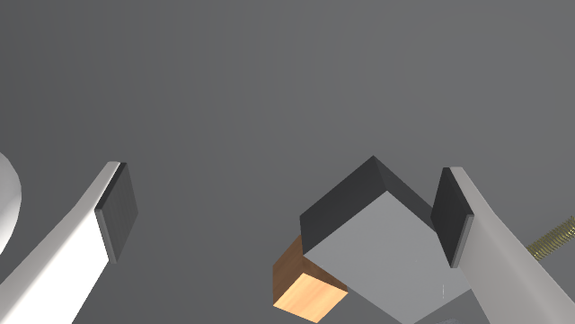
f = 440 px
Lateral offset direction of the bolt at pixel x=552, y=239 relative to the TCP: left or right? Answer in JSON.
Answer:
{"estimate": "right"}
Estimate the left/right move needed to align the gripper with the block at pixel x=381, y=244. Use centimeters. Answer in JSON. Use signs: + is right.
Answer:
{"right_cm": 3.6}
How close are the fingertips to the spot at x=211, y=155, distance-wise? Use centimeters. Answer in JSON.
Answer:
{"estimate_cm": 3.3}
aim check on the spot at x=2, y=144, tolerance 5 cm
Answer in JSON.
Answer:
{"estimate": false}
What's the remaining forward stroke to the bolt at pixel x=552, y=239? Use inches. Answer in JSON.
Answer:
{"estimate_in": 0.6}
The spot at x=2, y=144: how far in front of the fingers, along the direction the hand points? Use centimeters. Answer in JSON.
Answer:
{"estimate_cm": 1.5}
